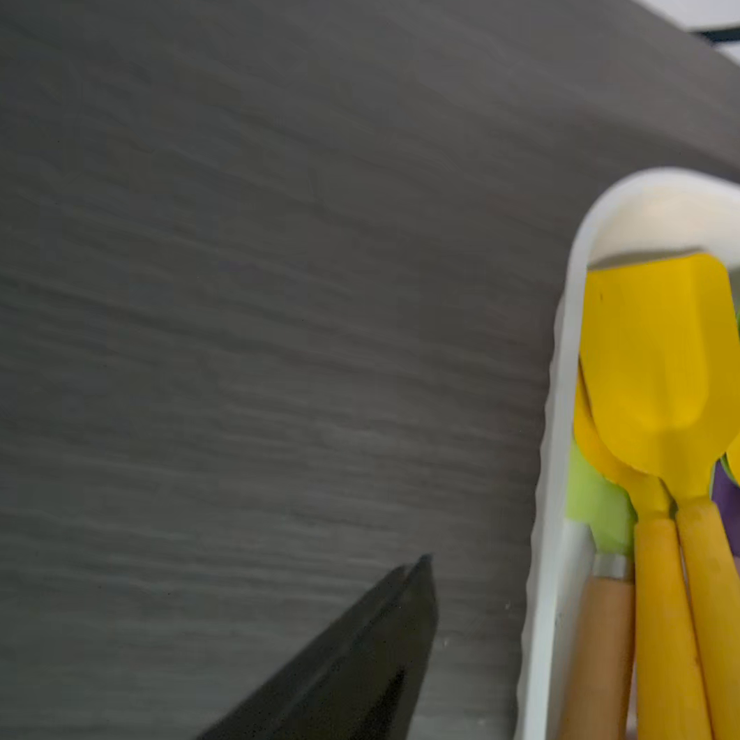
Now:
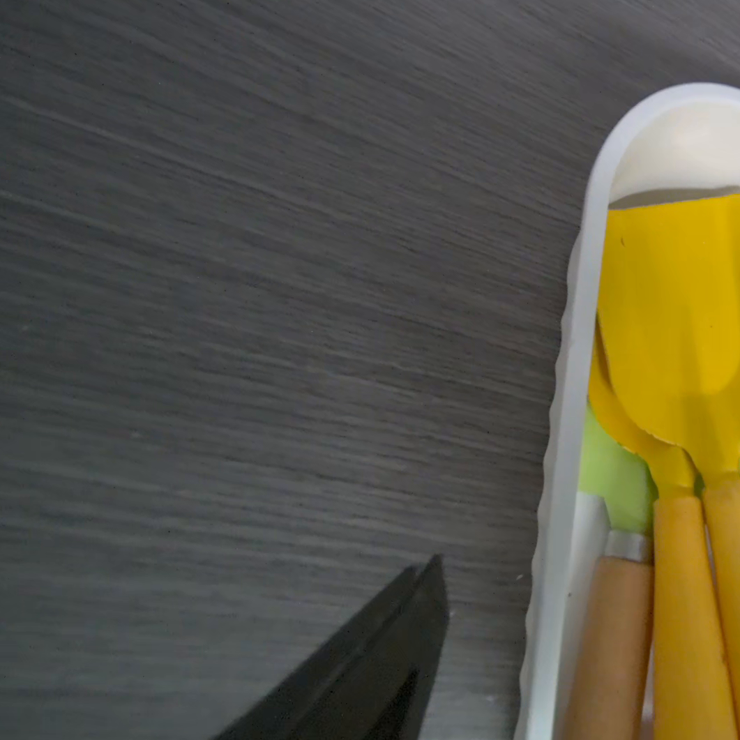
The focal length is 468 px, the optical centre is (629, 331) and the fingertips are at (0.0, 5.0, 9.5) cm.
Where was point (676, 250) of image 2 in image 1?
[647, 303]
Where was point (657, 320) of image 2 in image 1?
[633, 364]
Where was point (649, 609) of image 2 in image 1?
[631, 622]
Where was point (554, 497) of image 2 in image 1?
[545, 523]
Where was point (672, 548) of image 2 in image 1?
[650, 565]
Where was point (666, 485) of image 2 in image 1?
[645, 510]
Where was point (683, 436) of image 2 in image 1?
[658, 467]
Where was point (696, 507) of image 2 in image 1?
[671, 528]
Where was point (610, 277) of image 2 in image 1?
[591, 327]
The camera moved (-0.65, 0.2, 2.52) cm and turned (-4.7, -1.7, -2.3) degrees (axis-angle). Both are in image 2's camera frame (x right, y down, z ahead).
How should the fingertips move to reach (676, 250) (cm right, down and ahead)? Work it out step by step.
In image 1: (647, 303)
Lens distortion: small
Corrected for the turn = (647, 303) rotated by (4.7, 1.7, 2.3) degrees = (663, 265)
Disparity in y = 265 - 250 = 15 px
Pixels from centre = 265 - 331 = -66 px
Depth = (focal length * move down - pixels from centre * move ahead) / disparity = (468 * 0.2 - (-66) * 2.52) / 15 = (93.6 - (-166.32)) / 15 = 259.92 / 15 = 17.3 cm
Right of the camera ≈ 1.7 cm
Down from the camera ≈ -2.8 cm
Offset = (right, down, depth) - fingertips = (1.7, -2.8, 17.3) - (0.0, 5.0, 9.5) = (1.7, -7.8, 7.8) cm
Would the fingertips close on that exact spot? no
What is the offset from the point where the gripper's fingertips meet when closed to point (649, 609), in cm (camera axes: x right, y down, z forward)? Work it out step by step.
In image 1: (631, 622)
Lens distortion: small
Corrected for the turn = (631, 622) rotated by (4.7, 1.7, 2.3) degrees = (634, 571)
Disparity in y = 571 - 609 = -38 px
Pixels from centre = 571 - 331 = 240 px
Depth = (focal length * move down - pixels from centre * move ahead) / disparity = (468 * 0.2 - 240 * 2.52) / (-38) = (93.6 - 604.8) / (-38) = -511.2 / (-38) = 13.5 cm
Right of the camera ≈ 0.6 cm
Down from the camera ≈ 7.6 cm
Offset = (right, down, depth) - fingertips = (0.6, 7.6, 13.5) - (0.0, 5.0, 9.5) = (0.6, 2.6, 4.0) cm
Would the fingertips close on that exact spot? no
